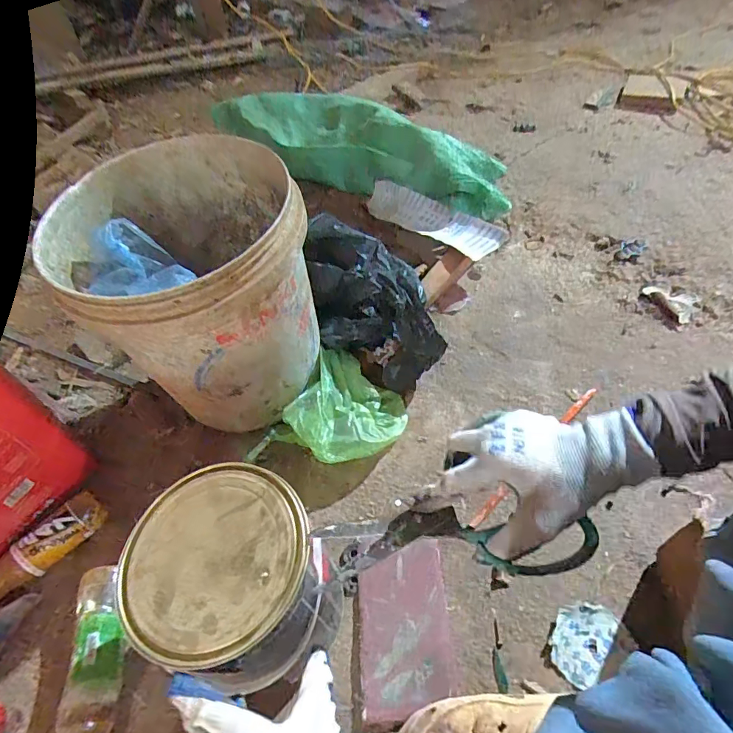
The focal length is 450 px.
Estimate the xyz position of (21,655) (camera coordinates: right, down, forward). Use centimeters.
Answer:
(-41.7, 34.9, 54.9)

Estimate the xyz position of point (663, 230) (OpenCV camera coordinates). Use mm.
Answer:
(608, -279, 929)

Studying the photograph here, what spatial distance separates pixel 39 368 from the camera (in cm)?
86.0

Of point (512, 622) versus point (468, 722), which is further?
point (512, 622)

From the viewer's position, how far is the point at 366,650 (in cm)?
51.7

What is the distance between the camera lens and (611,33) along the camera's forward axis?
1700 mm

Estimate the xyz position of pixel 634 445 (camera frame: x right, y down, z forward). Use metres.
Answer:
(0.193, 0.057, 0.326)

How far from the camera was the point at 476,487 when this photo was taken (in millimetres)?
359

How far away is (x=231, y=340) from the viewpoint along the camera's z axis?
0.54 meters

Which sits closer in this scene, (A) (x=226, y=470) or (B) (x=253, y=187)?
(A) (x=226, y=470)

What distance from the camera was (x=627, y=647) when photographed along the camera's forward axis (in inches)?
19.68

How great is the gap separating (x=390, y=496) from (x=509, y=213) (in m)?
0.68

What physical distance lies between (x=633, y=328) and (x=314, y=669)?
730mm

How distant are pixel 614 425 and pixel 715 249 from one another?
78.7cm

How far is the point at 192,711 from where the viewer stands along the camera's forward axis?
333 mm

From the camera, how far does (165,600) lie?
0.39 meters

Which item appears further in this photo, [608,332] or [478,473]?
[608,332]

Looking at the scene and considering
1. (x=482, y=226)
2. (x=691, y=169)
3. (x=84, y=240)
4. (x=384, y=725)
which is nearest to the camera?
(x=384, y=725)

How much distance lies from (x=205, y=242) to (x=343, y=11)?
1893 millimetres

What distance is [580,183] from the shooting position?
1.07 metres

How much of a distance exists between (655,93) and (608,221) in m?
0.69

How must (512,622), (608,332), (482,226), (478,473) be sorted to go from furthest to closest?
(482,226) > (608,332) > (512,622) > (478,473)

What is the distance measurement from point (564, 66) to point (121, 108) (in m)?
1.49
